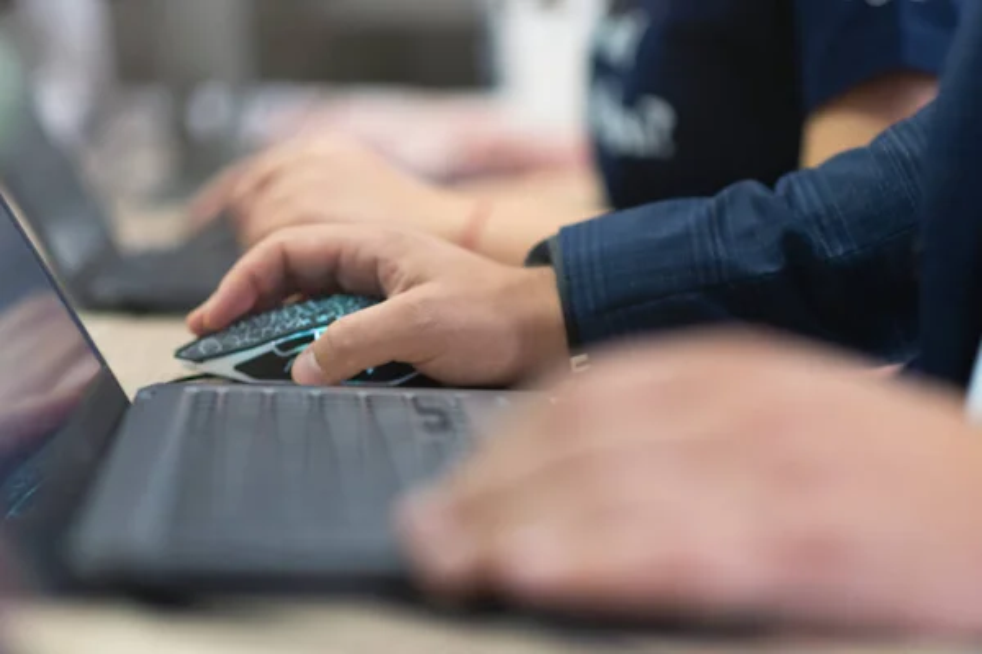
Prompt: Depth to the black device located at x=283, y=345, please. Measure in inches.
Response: Estimated at 29.3 inches.

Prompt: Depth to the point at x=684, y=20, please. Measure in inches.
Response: Estimated at 41.0 inches.

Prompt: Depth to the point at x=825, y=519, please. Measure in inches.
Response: Estimated at 20.2 inches.

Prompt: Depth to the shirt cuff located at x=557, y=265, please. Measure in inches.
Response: Estimated at 30.0 inches.

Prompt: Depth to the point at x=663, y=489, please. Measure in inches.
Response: Estimated at 20.5 inches.

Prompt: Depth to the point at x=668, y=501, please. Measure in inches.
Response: Estimated at 20.4 inches.

